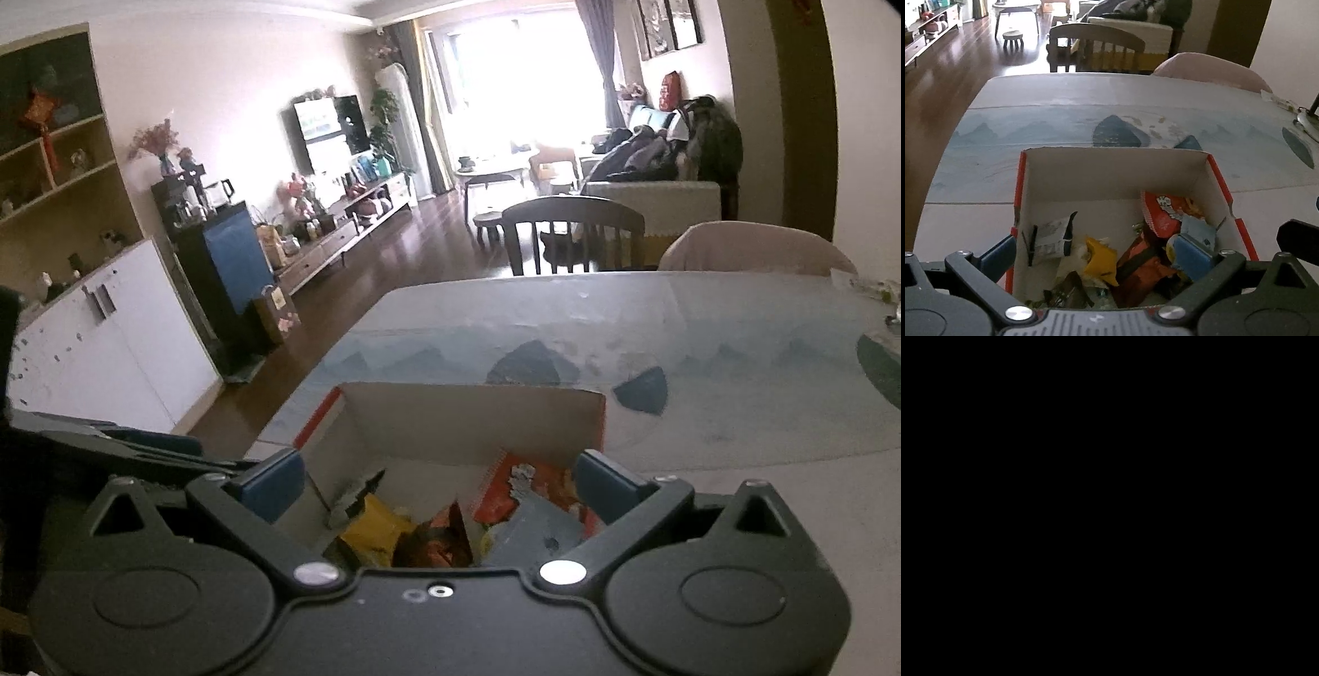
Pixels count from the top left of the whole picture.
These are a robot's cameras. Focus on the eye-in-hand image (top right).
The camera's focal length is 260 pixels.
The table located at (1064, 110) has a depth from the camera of 0.590 m.
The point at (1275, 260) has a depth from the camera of 0.083 m.
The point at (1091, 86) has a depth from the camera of 0.686 m.
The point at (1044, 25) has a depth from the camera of 3.389 m.
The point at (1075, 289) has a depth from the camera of 0.272 m.
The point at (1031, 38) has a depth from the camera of 3.043 m.
